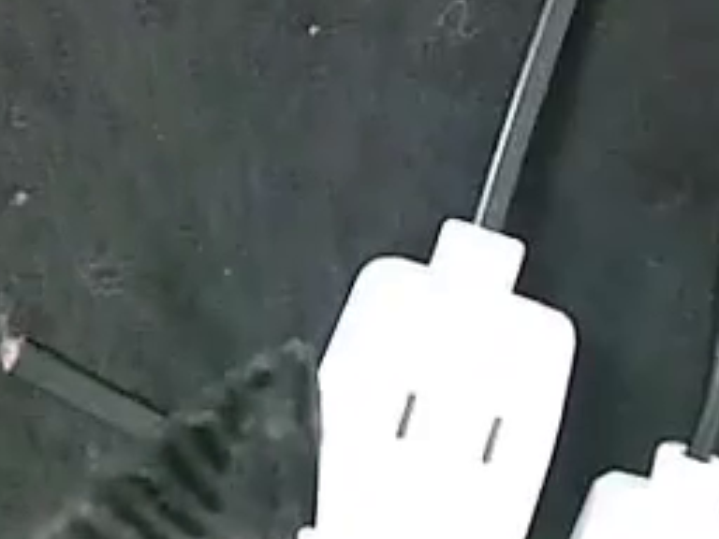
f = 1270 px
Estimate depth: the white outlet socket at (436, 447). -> 6.2 inches
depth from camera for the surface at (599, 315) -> 7.1 inches
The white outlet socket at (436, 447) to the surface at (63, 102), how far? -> 2.8 inches
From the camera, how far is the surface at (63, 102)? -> 7.0 inches
